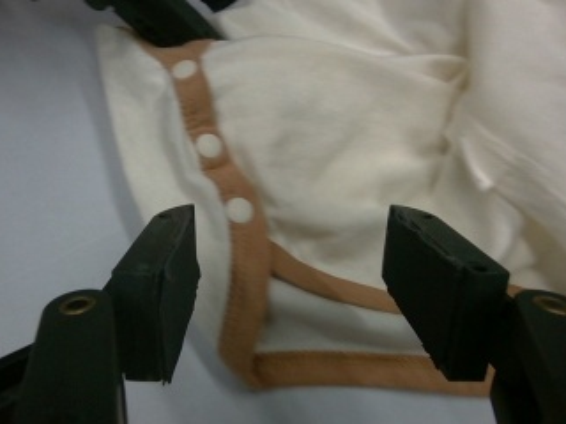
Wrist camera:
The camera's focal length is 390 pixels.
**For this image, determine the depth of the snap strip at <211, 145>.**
5 inches

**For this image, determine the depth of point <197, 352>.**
5 inches

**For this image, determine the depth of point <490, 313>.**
3 inches

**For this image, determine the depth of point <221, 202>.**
5 inches

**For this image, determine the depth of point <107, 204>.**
5 inches

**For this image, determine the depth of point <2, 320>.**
5 inches

